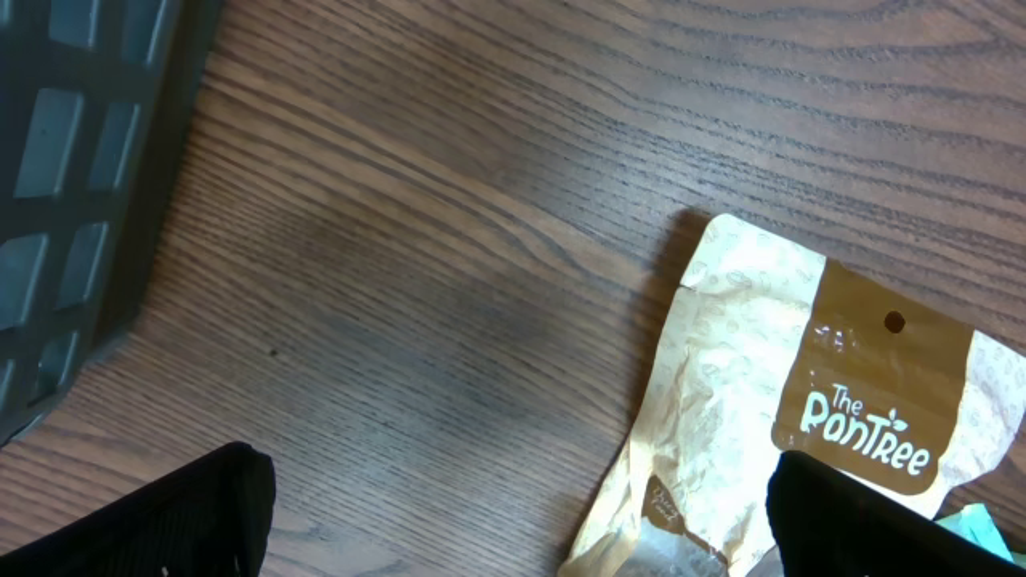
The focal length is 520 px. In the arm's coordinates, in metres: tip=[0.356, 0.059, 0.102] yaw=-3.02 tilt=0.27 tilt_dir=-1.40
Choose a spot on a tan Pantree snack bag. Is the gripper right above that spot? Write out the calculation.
Tan Pantree snack bag: at (813, 366)
Going straight down, the gripper lands at: (517, 323)
Error right in the image ≈ 0.100 m
Error up in the image ≈ -0.005 m
Image right, in the arm's axes = (cos(yaw), sin(yaw)) = (cos(-3.02), sin(-3.02)) = (-0.993, -0.121)
Image up, in the arm's axes = (-sin(yaw), cos(yaw)) = (0.121, -0.993)
Move = error right * image right + error up * image up = 0.100 * (-0.993, -0.121) + (-0.005) * (0.121, -0.993) = (-0.100, -0.007) m
Goal = tip + move = (0.356, 0.059) + (-0.100, -0.007) = (0.256, 0.052) m
Distance to move = sqrt((-0.100)^2 + (-0.007)^2) = 0.100 m
Lined up (within 0.02 m)? 0.100 >= 0.02, so no
